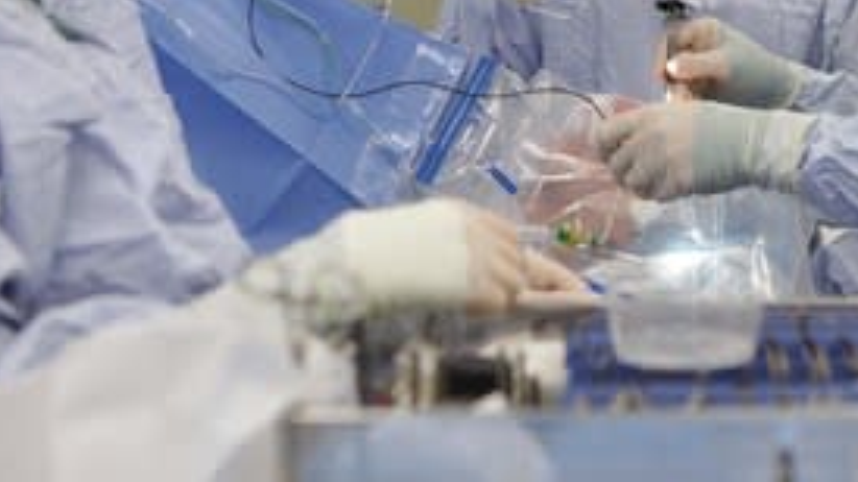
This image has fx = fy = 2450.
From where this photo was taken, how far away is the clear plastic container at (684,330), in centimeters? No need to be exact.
159cm
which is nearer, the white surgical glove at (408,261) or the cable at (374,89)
the white surgical glove
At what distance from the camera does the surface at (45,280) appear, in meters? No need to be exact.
1.61m
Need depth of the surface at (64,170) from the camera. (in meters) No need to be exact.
1.61m
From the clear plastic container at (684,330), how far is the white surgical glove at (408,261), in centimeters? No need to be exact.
18cm
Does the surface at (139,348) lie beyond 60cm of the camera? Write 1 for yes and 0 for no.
1
